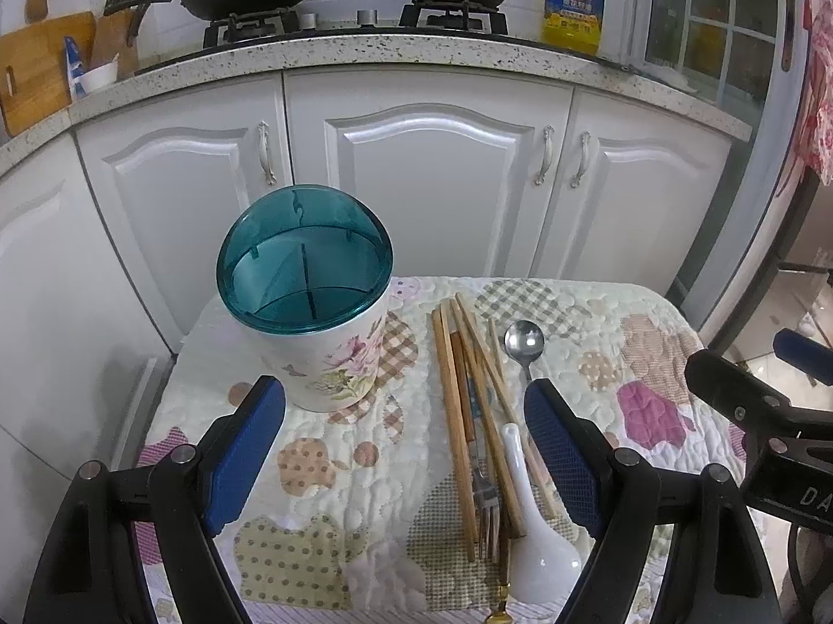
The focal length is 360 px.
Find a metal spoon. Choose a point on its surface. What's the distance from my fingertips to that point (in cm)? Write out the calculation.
Where the fingertips would meet: at (403, 387), depth ≈ 13.1 cm
Metal spoon: at (523, 340), depth ≈ 31.8 cm
Forward = object depth − fingertip depth = 31.8 − 13.1 = 18.7 cm
Right of the fingertips ≈ 11.1 cm
Down from the fingertips ≈ 0.8 cm
Distance = √(forward² + right² + down²) = √(18.7² + 11.1² + 0.8²) = 21.8 cm
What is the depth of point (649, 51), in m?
0.708
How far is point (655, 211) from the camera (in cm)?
60.5
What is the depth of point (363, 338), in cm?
22.8
